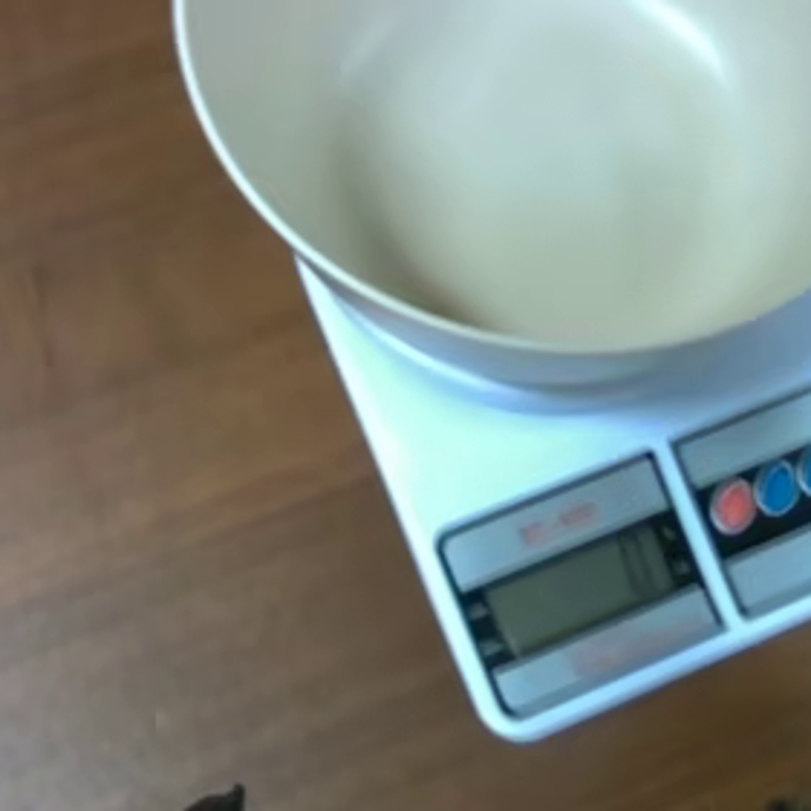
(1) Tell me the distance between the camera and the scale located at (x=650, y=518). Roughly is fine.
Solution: 267 mm
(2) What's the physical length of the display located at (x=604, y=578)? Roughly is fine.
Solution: 51 mm
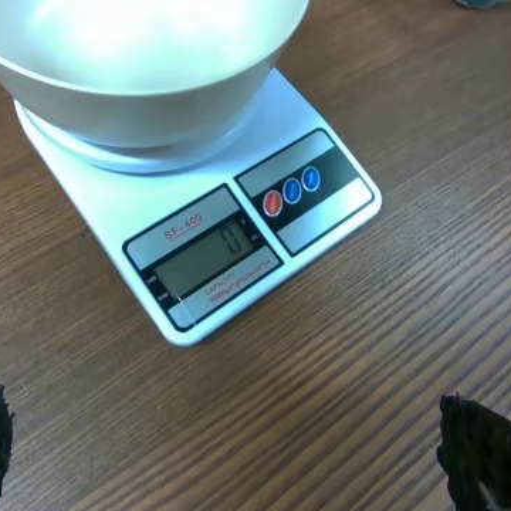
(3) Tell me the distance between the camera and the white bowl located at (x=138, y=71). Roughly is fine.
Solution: 258 mm
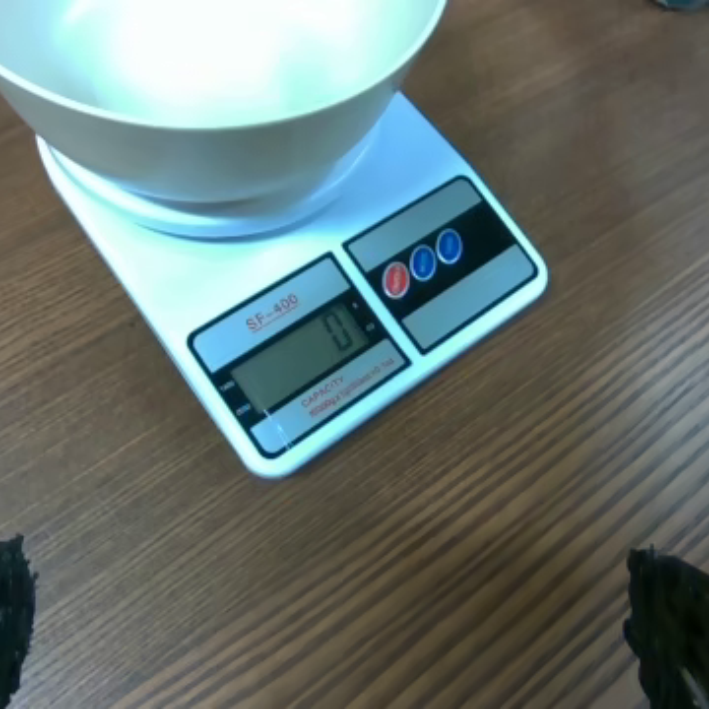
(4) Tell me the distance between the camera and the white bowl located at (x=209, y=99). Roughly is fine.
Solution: 258 mm
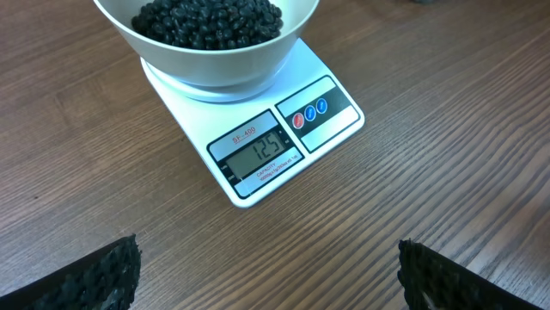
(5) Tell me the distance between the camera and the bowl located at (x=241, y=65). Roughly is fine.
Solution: 189 mm
